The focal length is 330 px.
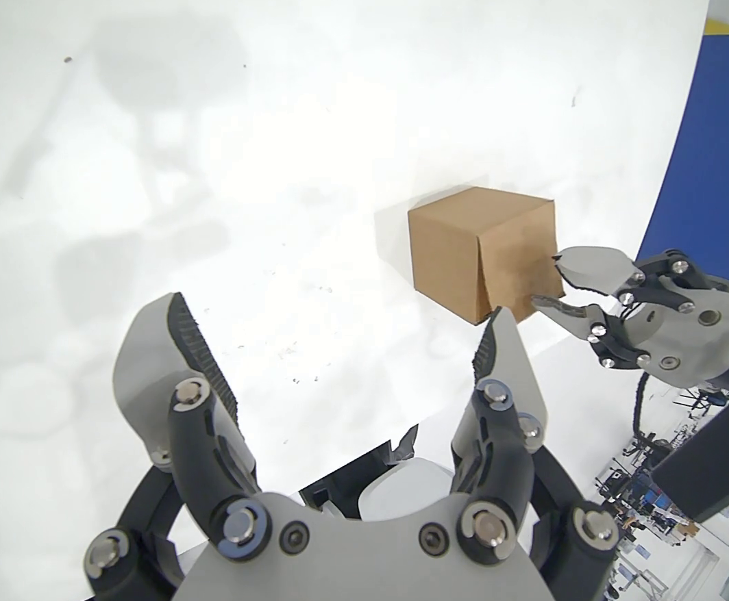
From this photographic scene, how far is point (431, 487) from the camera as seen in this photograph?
1.605ft

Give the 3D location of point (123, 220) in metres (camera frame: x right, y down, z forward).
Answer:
(-0.139, -0.047, 0.185)

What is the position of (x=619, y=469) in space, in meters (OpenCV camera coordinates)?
(4.192, 2.782, 5.085)

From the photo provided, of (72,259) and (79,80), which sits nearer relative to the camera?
(79,80)

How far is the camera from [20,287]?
0.171m

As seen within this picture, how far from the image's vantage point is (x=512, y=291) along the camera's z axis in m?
0.254

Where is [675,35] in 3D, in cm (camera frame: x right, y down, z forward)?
(38.9, -33.2, 37.2)

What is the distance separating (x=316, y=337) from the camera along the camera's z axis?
290mm

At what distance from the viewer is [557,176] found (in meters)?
0.368

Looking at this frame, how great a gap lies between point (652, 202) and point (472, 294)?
1.607 ft

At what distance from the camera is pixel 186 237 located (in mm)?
206

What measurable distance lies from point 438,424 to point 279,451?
6.748ft

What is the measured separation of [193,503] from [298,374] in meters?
0.241

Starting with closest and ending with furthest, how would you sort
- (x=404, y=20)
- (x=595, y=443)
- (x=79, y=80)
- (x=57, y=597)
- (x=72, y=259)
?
1. (x=79, y=80)
2. (x=72, y=259)
3. (x=404, y=20)
4. (x=57, y=597)
5. (x=595, y=443)

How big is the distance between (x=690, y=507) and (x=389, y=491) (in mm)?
414

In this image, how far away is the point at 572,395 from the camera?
3.039 meters

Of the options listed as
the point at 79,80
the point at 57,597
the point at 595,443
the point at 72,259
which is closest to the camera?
the point at 79,80

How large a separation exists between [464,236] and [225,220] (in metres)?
0.164

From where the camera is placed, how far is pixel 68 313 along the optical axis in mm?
188

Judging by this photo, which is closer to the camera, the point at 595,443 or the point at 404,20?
the point at 404,20

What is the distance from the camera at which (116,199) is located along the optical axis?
7.07 inches

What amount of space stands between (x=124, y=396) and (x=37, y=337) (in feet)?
0.578

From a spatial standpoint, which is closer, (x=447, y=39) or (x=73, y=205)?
(x=73, y=205)
